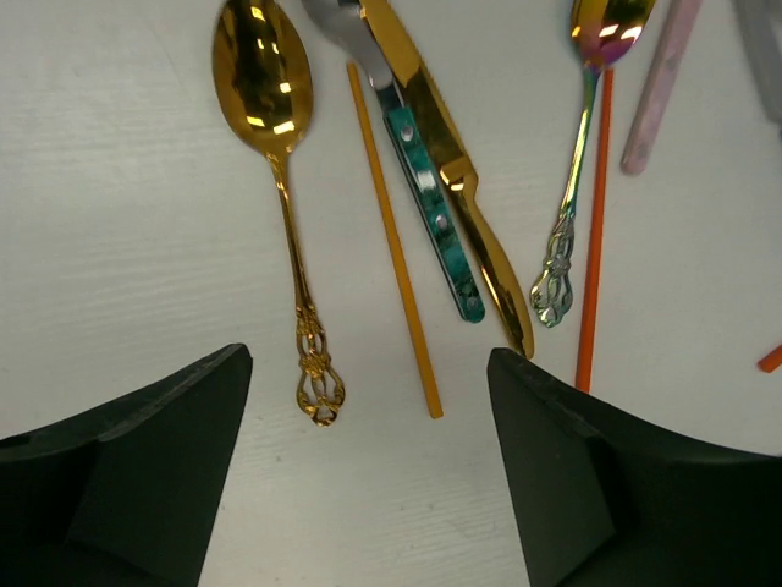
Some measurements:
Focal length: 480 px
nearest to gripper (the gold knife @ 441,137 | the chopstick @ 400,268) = the chopstick
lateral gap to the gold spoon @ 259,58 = 4.7cm to the left
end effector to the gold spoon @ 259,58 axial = 11.9cm
